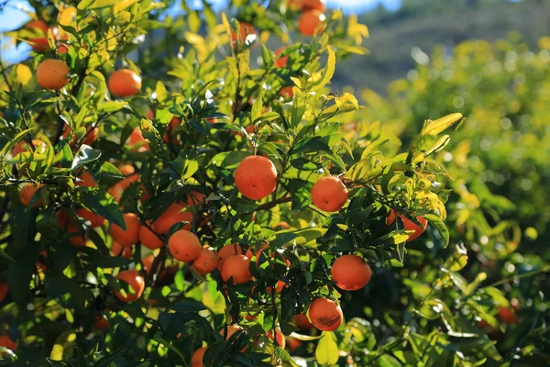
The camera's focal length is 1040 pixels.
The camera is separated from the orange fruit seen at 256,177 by five feet.
